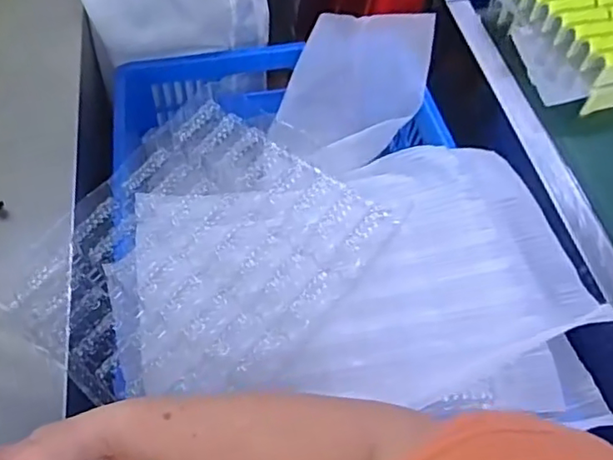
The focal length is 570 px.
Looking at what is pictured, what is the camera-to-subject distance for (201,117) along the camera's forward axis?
2.169ft

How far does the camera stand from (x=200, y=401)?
1.303ft

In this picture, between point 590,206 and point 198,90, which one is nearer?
point 590,206

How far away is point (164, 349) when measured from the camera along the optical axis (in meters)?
0.539

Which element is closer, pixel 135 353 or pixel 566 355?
pixel 135 353

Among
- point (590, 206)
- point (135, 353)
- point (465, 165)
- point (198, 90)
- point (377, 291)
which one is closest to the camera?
point (135, 353)

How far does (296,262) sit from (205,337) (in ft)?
0.387

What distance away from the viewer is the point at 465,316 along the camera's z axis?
59.4cm

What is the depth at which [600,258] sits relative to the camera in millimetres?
780

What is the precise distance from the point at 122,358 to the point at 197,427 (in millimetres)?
171

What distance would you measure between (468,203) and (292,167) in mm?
183

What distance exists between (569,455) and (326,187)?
0.364 m

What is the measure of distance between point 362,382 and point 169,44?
2.002ft

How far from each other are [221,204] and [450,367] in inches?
10.89

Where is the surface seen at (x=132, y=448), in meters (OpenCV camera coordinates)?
(-0.126, 0.157, 0.389)

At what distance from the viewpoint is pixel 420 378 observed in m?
0.569

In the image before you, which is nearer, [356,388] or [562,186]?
[356,388]

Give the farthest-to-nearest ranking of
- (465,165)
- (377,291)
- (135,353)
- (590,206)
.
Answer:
(590,206) → (465,165) → (377,291) → (135,353)

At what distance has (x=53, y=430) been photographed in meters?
0.398

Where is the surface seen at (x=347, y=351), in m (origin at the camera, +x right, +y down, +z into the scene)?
(0.036, 0.118, 0.570)

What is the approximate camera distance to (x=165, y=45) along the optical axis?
0.890 m

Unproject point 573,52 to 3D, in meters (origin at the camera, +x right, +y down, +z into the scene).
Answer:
(0.365, -0.250, 0.918)

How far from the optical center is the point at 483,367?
566mm
